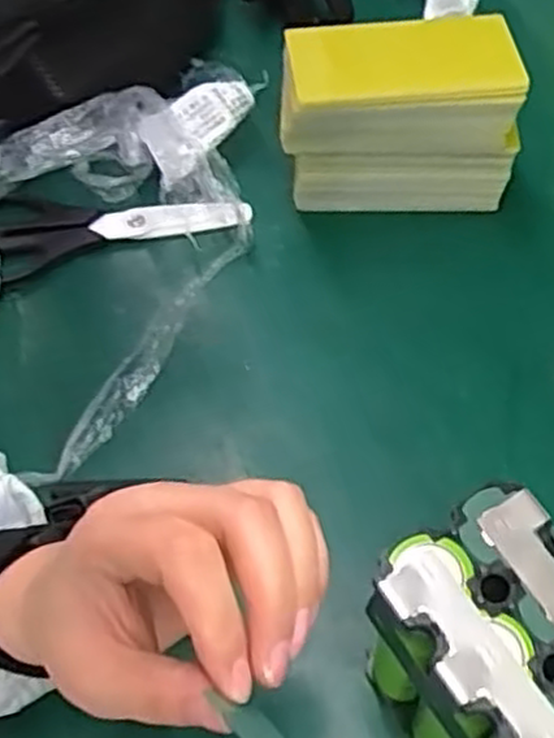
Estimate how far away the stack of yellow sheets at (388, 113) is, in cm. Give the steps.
Endpoints: (279, 100), (525, 100)
Actual span ~ 16.5 cm
Span in pixels = 525 - 279 = 246 px
Focal length ~ 850 px
Depth = focal length * actual span / span in pixels = 850 * 16.5 / 246 = 57.0 cm
